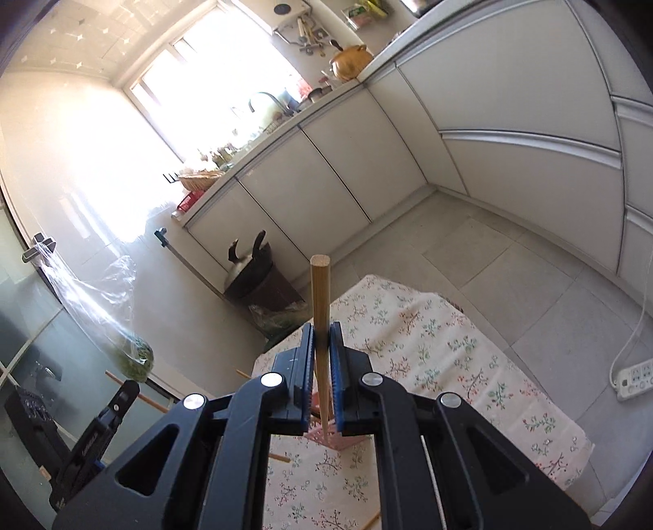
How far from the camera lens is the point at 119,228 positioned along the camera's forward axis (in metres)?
0.753

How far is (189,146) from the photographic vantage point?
1554 millimetres

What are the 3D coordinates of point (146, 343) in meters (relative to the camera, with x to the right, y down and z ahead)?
(-0.363, 0.152, 0.411)

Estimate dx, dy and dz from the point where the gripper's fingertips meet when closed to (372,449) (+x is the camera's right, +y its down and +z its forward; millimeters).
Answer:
(81, 255, 195)

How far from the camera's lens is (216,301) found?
3.641 ft

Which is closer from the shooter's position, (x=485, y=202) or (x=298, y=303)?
(x=485, y=202)

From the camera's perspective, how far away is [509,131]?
441mm

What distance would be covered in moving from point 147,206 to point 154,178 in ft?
1.015

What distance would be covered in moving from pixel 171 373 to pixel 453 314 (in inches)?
27.00

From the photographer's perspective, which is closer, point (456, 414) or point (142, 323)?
point (456, 414)

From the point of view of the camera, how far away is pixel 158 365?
0.519 m

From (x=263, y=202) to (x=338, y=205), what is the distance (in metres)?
0.389

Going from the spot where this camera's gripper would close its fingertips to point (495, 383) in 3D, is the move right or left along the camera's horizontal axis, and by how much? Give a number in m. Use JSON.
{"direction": "right", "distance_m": 0.252}

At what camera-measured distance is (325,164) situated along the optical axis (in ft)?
3.822

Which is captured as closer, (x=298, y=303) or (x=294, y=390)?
(x=294, y=390)

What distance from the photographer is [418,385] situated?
0.365 metres

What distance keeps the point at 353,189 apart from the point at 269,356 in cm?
91.7

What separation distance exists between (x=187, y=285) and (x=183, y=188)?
83.9 cm

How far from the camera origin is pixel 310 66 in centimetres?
131.1

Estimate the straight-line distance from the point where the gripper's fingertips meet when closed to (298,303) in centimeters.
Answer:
110.5

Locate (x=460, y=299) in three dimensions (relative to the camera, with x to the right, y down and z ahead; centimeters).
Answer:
(45.5, 9.6, 73.3)

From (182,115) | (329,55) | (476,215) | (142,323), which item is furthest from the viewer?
(182,115)

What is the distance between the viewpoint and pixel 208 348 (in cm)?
86.9

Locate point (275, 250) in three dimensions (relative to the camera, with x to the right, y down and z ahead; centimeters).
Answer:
(-25.1, -10.7, 134.0)

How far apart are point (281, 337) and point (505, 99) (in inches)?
45.63

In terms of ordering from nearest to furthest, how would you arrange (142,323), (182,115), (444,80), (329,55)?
1. (444,80)
2. (142,323)
3. (329,55)
4. (182,115)

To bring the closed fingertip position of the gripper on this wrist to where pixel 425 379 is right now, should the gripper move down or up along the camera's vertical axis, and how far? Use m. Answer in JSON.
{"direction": "down", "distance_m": 0.145}
